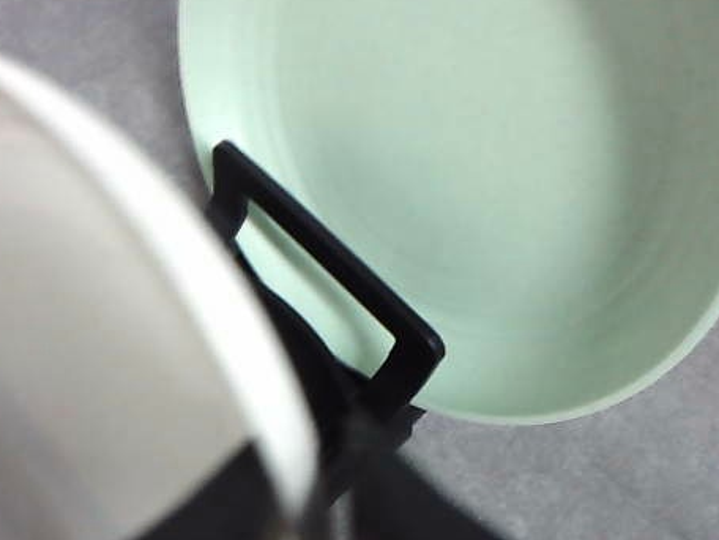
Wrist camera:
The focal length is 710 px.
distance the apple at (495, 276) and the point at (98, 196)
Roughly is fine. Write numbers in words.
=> apple not visible
From the camera, how far is the point at (450, 444)? Roughly is fine. Write numbers in words.
=> twenty-nine centimetres
So how far away from us is the point at (469, 412) in this picture? Roughly is fine. Write numbers in words.
=> twenty-five centimetres
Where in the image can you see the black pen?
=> black pen not visible
